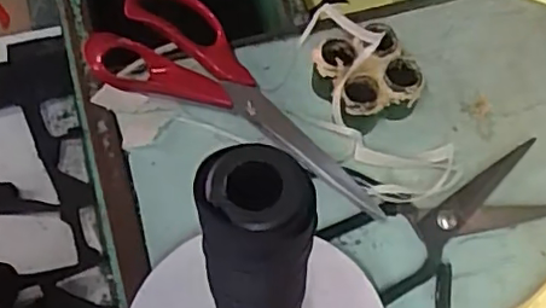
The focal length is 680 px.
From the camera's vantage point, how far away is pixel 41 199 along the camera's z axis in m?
0.741

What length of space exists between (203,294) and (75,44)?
0.635 ft

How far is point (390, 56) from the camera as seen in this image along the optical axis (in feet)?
1.366

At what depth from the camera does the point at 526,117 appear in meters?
0.430

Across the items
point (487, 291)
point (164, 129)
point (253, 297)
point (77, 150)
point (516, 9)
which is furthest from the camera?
point (77, 150)

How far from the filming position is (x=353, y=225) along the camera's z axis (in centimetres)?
39.1

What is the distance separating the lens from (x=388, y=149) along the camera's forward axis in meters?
0.416

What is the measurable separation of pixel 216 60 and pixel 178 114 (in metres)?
0.042

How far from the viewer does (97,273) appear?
2.285 ft

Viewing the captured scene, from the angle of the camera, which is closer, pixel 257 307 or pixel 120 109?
pixel 257 307

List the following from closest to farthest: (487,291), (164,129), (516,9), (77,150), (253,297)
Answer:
(253,297) < (487,291) < (164,129) < (516,9) < (77,150)

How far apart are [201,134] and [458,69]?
171 mm

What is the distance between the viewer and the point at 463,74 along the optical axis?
0.440 m

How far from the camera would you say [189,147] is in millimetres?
413

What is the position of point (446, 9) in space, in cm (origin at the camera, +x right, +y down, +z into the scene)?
(11.8, -9.9, 46.3)

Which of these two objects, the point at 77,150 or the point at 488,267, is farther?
the point at 77,150

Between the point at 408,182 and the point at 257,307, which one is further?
the point at 408,182

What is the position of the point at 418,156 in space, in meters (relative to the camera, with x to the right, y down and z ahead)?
(0.087, 0.001, 0.409)

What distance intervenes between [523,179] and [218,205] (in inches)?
10.73

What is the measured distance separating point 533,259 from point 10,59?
0.657m

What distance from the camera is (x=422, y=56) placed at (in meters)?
0.444

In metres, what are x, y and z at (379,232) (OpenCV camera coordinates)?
(0.061, 0.045, 0.391)

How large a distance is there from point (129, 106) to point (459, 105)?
0.207 metres
